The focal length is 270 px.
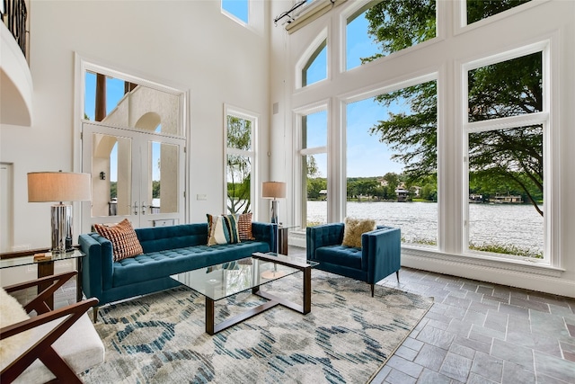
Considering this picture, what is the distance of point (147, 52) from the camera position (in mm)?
4406

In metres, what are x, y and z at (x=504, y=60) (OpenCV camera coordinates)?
(2.92, -1.77, 3.59)

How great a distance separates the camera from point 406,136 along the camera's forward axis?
449cm

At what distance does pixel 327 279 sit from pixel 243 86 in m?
4.43

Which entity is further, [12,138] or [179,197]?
[179,197]

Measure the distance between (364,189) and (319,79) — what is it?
8.34 ft

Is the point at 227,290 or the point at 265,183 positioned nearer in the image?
the point at 227,290

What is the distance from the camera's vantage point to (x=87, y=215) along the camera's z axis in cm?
379

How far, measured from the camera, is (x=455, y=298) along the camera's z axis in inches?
118

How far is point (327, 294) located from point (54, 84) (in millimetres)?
4397

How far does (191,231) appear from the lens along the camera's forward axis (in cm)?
387

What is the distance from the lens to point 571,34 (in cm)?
305

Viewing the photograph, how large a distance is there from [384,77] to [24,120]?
5.07 metres

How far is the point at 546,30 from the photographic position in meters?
3.18

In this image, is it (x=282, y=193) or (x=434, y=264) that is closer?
(x=434, y=264)

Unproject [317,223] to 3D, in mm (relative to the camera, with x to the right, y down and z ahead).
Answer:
(642, 670, 5680)

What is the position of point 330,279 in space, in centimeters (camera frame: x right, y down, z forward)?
(57, 117, 358)

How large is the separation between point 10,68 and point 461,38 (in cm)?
507

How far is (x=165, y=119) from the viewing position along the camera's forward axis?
4867 mm

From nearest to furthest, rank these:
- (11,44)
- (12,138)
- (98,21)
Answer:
(11,44) → (12,138) → (98,21)

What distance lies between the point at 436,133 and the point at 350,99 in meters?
1.68

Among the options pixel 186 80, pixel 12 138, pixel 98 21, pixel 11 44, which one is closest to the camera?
pixel 11 44

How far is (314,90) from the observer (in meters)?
5.55
